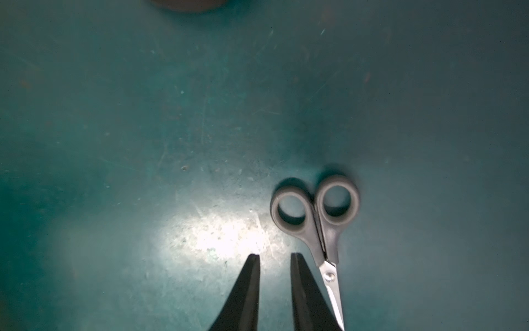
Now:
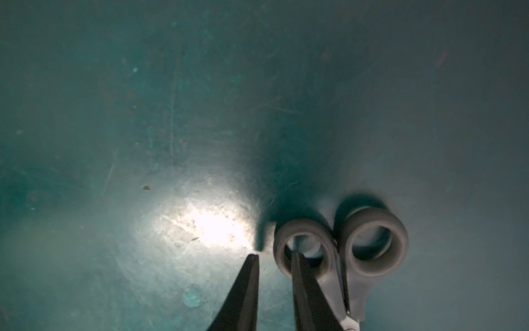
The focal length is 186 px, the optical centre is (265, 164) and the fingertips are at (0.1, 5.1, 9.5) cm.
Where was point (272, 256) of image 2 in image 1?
[270, 215]
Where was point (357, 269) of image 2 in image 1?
[328, 220]
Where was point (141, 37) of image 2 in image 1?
[187, 73]
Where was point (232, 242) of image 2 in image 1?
[242, 207]
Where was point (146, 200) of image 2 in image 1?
[184, 177]
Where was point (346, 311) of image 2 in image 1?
[325, 258]
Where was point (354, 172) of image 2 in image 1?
[323, 152]
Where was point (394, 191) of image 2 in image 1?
[351, 162]
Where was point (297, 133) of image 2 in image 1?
[282, 127]
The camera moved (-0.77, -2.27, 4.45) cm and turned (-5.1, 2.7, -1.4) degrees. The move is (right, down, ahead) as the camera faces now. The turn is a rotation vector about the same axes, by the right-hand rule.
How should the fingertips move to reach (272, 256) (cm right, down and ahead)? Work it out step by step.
In image 1: (270, 215)
Lens distortion: small
Corrected for the turn = (270, 215) rotated by (5.1, -2.7, 1.4) degrees = (260, 198)
Disparity in y = 198 - 256 = -58 px
Pixels from centre = 198 - 164 = 34 px
Depth = (focal length · move down - pixels from centre · move ahead) / disparity = (186 · (-2.27) - 34 · 4.45) / (-58) = (-422.22 - 151.3) / (-58) = -573.52 / (-58) = 9.9 cm
Right of the camera ≈ 0.4 cm
Down from the camera ≈ 4.6 cm
From the fingertips = (right, down, depth) - fingertips = (0.4, 4.6, 9.9) - (0.1, 5.1, 9.5) = (0.3, -0.5, 0.4) cm
Between the fingers? maybe
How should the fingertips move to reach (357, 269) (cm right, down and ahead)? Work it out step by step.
In image 1: (328, 220)
Lens distortion: small
Corrected for the turn = (328, 220) rotated by (5.1, -2.7, 1.4) degrees = (316, 203)
Disparity in y = 203 - 269 = -66 px
Pixels from centre = 203 - 164 = 39 px
Depth = (focal length · move down - pixels from centre · move ahead) / disparity = (186 · (-2.27) - 39 · 4.45) / (-66) = (-422.22 - 173.55) / (-66) = -595.77 / (-66) = 9.0 cm
Right of the camera ≈ 4.5 cm
Down from the camera ≈ 4.8 cm
From the fingertips = (right, down, depth) - fingertips = (4.5, 4.8, 9.0) - (0.1, 5.1, 9.5) = (4.4, -0.3, -0.5) cm
Between the fingers? maybe
